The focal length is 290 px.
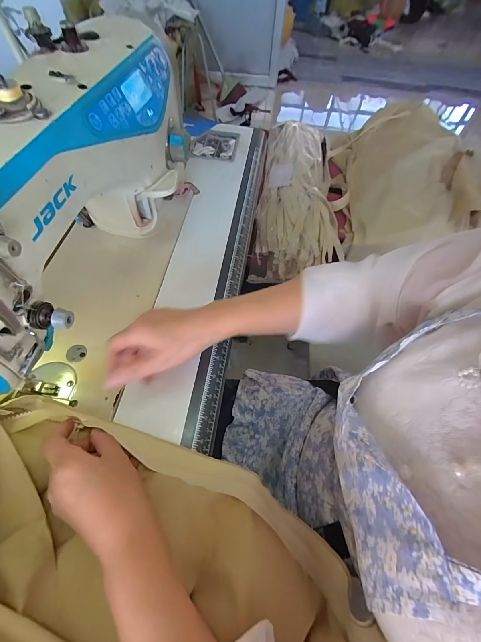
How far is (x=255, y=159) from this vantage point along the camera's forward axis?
62.5cm

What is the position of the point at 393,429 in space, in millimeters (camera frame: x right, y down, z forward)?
(122, 86, 230)

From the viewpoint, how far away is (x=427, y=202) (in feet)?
2.596

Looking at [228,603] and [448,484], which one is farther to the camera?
[228,603]

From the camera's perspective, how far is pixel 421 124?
0.914 m

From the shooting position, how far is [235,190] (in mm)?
563

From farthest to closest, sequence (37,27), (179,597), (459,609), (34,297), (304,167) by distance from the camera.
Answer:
(304,167)
(37,27)
(34,297)
(179,597)
(459,609)

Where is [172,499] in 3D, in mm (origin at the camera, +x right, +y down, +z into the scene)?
(-65, 172, 278)

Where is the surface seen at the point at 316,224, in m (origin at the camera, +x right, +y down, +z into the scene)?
(0.206, -0.262, 0.788)

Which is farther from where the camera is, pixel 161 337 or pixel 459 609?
pixel 161 337

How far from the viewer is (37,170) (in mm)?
233

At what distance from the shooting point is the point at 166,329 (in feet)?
0.973

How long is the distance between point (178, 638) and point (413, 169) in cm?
106.5

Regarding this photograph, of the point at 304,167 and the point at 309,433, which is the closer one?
the point at 309,433

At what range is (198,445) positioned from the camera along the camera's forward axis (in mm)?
323

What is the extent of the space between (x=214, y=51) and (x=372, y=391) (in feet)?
8.374

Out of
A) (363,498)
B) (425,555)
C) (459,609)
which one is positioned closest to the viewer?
(459,609)

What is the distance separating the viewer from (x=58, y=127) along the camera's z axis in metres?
0.248

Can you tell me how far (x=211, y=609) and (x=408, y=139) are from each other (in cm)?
114.7

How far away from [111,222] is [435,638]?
545 mm

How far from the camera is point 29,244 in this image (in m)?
0.237

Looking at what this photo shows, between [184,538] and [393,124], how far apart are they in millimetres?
1168

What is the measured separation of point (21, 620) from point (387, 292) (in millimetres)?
391
